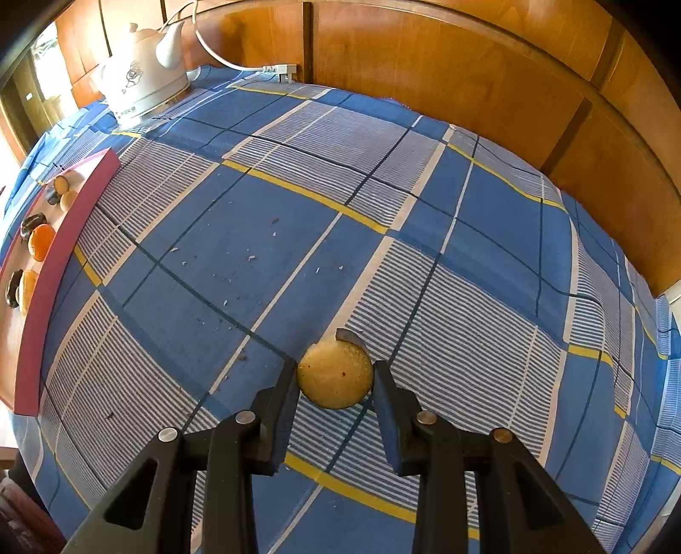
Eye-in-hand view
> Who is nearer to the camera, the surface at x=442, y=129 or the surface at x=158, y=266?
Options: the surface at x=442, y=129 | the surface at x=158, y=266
the surface at x=158, y=266
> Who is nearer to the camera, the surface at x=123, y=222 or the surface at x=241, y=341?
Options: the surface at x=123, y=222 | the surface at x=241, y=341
the surface at x=241, y=341
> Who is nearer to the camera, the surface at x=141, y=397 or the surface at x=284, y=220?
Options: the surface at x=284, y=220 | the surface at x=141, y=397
the surface at x=141, y=397
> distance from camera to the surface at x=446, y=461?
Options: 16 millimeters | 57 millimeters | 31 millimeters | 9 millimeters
57 millimeters
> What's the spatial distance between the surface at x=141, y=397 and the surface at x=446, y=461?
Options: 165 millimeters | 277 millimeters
165 millimeters
